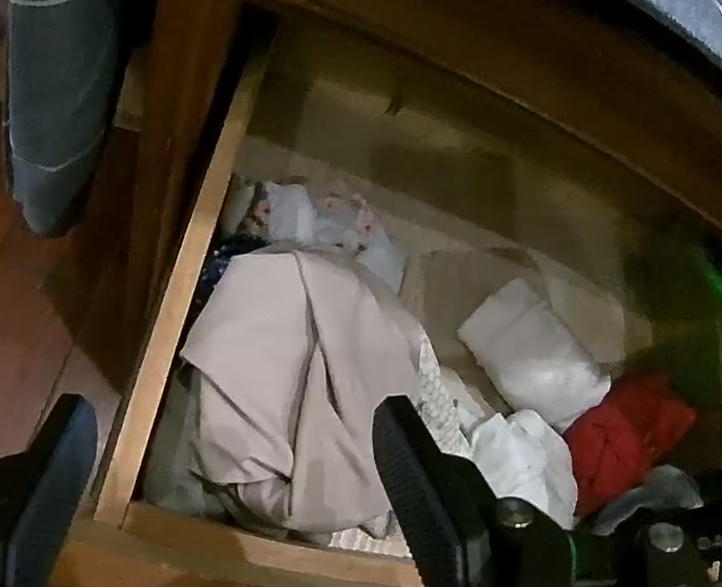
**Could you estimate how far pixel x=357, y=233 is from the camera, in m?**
0.270 meters

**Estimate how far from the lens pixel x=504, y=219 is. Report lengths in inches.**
14.7 inches

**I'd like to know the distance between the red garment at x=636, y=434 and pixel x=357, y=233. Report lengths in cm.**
21.2 centimeters

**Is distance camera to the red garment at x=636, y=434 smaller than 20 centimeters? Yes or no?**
No

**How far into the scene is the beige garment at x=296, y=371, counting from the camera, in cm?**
20.2 centimeters

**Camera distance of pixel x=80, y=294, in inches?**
19.4 inches

